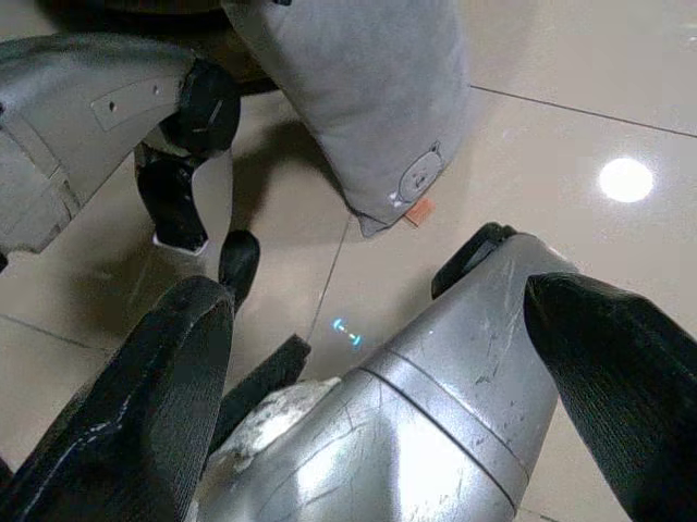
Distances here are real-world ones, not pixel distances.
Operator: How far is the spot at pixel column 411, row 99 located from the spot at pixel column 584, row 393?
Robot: 44.6 cm.
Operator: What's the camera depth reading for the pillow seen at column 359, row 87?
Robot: 43.7 cm.
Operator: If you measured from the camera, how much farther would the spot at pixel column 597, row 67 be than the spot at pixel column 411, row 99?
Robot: 15.7 cm.
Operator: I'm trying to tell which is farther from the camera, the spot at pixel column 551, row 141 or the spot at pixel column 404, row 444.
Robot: The spot at pixel column 551, row 141.
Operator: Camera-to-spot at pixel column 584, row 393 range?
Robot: 8.3 cm.
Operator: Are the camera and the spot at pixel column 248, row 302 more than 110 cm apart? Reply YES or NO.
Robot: NO.
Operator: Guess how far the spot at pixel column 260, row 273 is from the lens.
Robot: 61.5 cm.
